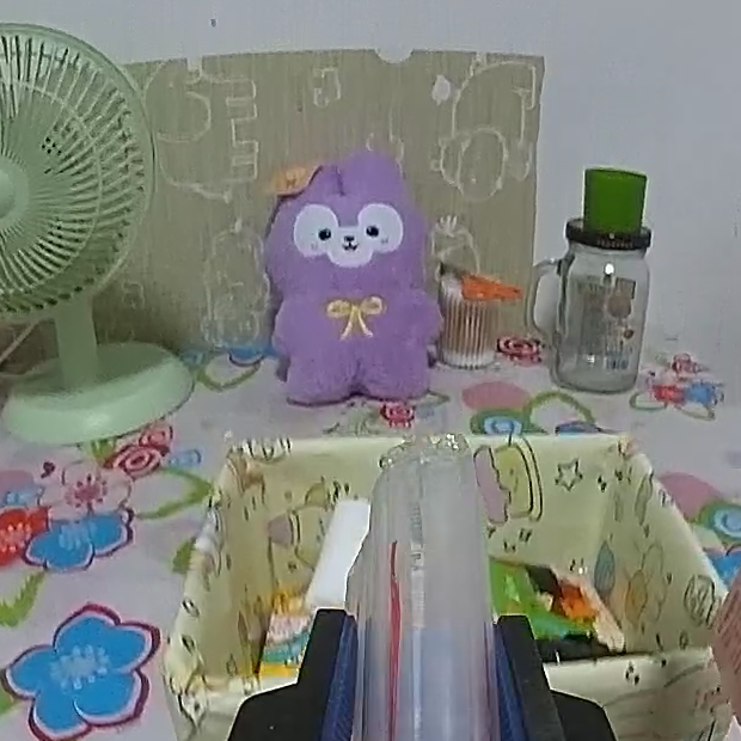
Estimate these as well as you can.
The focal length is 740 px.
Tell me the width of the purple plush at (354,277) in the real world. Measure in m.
Around 0.125 m

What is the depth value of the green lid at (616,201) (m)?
Around 0.550 m

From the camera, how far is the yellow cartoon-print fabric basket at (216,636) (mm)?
Around 250 mm

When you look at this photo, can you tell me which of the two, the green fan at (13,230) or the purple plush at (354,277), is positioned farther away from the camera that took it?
The purple plush

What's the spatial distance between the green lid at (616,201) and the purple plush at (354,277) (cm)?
Around 21.9 cm

